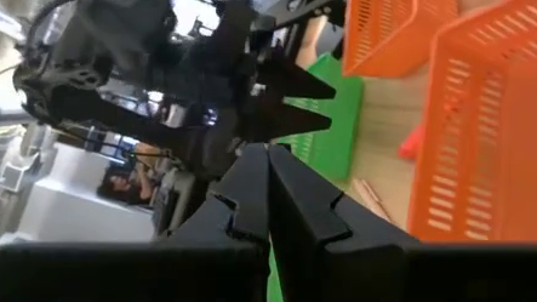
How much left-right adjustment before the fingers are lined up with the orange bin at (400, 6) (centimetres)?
right by 18.3 centimetres
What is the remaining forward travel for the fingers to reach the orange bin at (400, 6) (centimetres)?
about 36.4 centimetres
